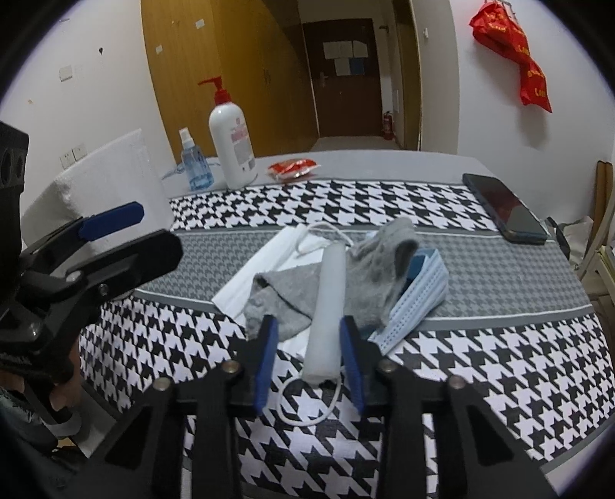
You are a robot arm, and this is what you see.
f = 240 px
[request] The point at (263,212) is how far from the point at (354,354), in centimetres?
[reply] 24 cm
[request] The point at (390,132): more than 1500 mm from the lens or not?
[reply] yes
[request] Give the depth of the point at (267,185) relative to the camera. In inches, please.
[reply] 14 in
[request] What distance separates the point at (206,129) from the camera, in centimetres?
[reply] 126 cm
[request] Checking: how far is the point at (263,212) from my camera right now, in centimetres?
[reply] 30 cm
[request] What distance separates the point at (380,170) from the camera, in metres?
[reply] 0.35 m
